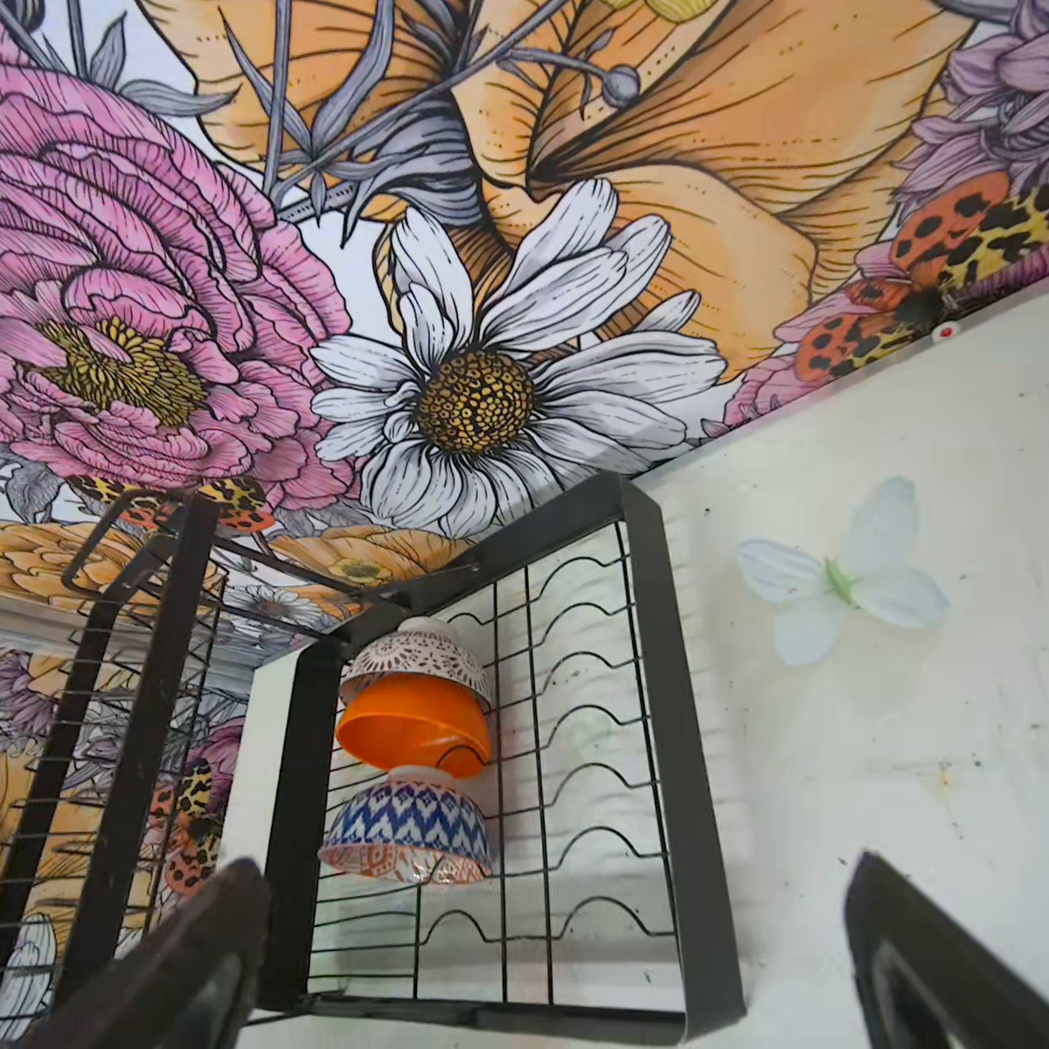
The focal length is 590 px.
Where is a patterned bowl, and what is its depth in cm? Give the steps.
Location: (409, 832)
Edge pixels: (339, 812), (486, 836)
Apparent size = sqrt((486 - 339)**2 + (836 - 812)**2) = 149 px
Actual size ~ 9.5 cm
Distance from the camera = focal length * actual size / apparent size = 590 * 9.5 / 149 = 37.6 cm
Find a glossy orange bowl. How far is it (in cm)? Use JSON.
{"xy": [380, 733], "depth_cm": 45.4}
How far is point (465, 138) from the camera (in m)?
0.263
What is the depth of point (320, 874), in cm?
53.6
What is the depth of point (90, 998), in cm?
6.4
